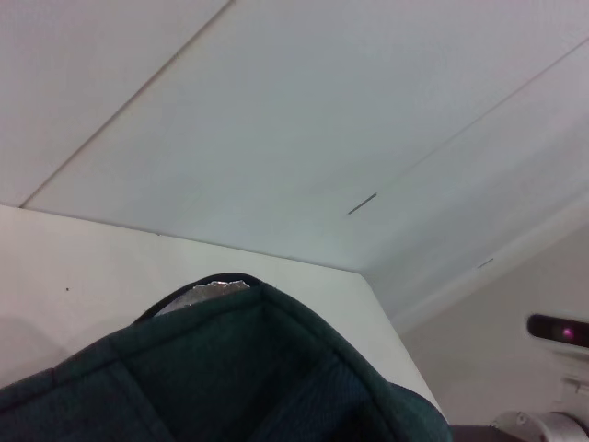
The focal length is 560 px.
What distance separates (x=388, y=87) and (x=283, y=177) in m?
0.13

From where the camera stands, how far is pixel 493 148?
702mm

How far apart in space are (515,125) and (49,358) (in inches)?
21.99

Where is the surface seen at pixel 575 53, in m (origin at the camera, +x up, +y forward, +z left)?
(0.172, 0.572, -0.290)

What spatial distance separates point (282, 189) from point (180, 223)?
10.5 cm

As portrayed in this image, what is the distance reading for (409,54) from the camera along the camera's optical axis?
45.0 cm

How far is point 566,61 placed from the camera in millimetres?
579

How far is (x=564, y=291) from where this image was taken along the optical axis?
4.510ft

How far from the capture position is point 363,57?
1.406 feet

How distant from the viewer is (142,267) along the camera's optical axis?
478 millimetres

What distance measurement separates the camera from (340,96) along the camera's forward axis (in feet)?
1.50

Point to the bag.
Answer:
[238,368]

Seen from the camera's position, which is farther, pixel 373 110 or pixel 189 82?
pixel 373 110

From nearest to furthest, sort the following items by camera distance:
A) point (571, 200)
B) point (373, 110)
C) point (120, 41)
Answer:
point (120, 41) < point (373, 110) < point (571, 200)

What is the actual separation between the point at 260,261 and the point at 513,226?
63.7 centimetres

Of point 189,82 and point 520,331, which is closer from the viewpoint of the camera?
point 189,82

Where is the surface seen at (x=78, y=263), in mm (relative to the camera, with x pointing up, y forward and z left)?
(-30, 421, 157)

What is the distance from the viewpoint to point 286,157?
50.3 cm
